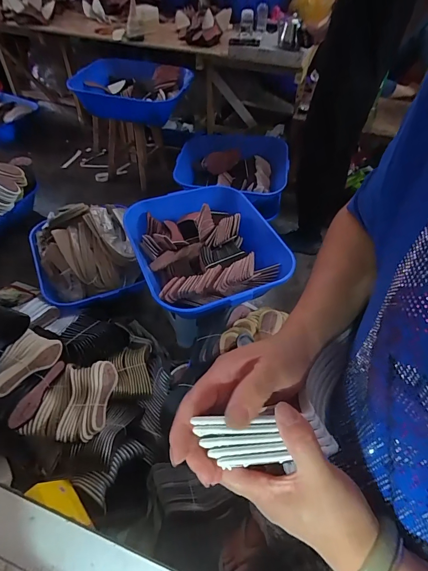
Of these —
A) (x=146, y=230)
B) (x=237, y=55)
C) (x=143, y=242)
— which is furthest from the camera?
(x=237, y=55)

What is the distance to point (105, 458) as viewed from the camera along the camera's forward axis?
3.484ft

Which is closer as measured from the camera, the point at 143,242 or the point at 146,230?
the point at 143,242

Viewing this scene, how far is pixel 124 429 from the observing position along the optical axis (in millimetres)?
1149

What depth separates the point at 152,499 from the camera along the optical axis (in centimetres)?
119.5

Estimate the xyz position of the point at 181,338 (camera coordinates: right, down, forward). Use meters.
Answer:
(-0.145, 0.236, 1.562)

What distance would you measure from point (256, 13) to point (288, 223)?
1.220 metres

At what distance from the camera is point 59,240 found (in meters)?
1.639

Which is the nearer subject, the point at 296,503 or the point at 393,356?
the point at 393,356

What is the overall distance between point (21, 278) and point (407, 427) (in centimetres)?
217.2

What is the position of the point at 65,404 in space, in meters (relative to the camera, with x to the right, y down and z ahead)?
(-0.481, 0.384, 1.140)

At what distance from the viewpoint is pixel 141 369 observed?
1280mm

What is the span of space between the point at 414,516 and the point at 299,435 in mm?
98

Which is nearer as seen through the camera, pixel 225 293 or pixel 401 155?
pixel 401 155

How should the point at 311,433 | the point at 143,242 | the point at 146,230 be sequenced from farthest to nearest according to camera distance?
1. the point at 146,230
2. the point at 143,242
3. the point at 311,433

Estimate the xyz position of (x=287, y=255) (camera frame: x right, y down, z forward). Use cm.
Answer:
(27.5, -11.3, 132.6)

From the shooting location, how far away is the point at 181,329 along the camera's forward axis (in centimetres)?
153.5

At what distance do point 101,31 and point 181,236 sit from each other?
5.193ft

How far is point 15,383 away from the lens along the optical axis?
1.038 meters

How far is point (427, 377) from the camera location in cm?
19.4

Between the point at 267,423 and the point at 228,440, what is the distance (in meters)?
0.032

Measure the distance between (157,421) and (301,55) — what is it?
76.05 inches

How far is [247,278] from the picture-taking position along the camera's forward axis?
4.029ft
